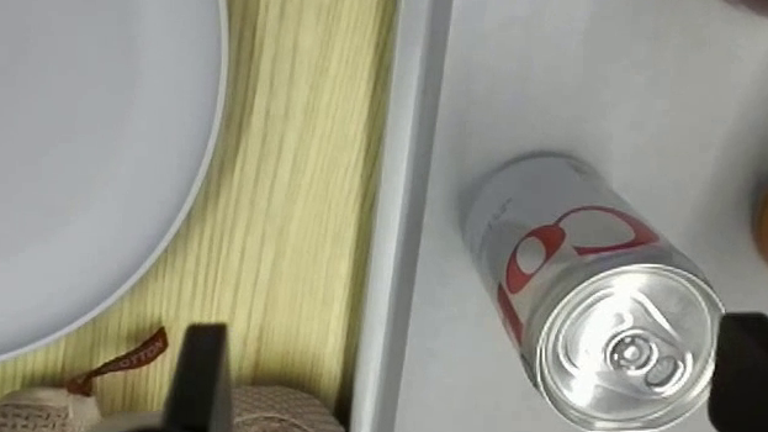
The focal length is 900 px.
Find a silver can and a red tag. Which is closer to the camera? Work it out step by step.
Silver can: pixel (609, 307), depth ≈ 24.3 cm
Red tag: pixel (154, 344), depth ≈ 36.0 cm
Comparison: 24.3 < 36.0
Answer: silver can
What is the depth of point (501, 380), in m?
0.374
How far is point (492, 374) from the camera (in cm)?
37.2
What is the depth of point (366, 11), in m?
0.320
